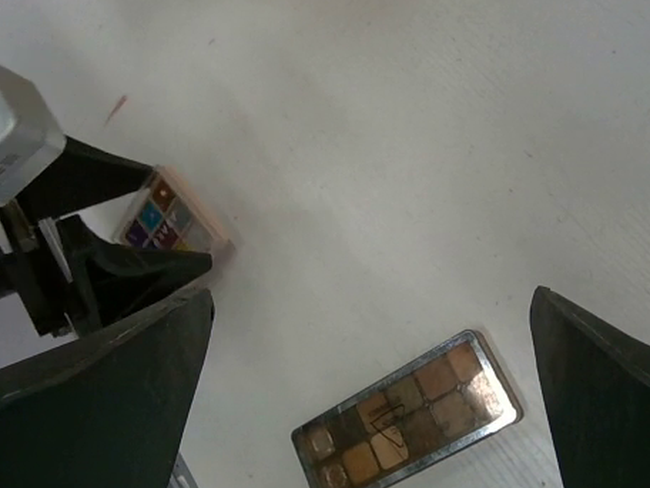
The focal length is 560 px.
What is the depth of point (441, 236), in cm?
31.8
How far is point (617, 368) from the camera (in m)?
0.09
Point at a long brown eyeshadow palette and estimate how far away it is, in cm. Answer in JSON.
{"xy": [408, 421], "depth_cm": 30.4}
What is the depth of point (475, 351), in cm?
29.3
